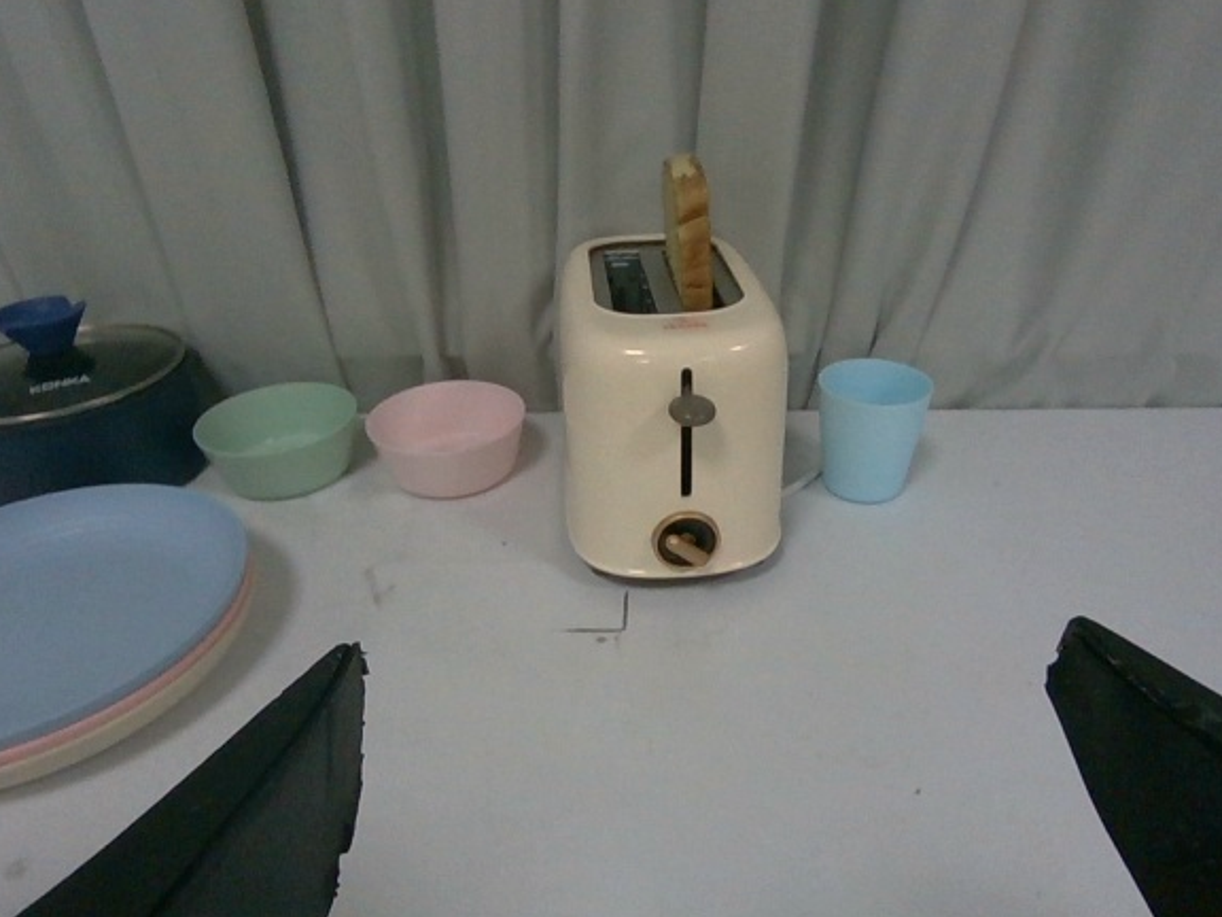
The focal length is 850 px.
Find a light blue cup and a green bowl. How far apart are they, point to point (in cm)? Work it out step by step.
Light blue cup: at (856, 429), depth ~ 56.6 cm
Green bowl: at (272, 429), depth ~ 67.4 cm
Offset in the image plane ~ 43.4 cm
Depth offset = 67.4 - 56.6 = 10.8 cm
Total distance = sqrt(offset in the image plane**2 + depth offset**2) = sqrt(43.4**2 + 10.8**2) = 44.7 cm
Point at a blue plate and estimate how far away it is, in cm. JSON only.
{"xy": [68, 597], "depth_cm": 51.3}
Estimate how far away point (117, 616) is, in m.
0.496
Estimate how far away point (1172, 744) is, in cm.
8.0
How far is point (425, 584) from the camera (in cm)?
52.5
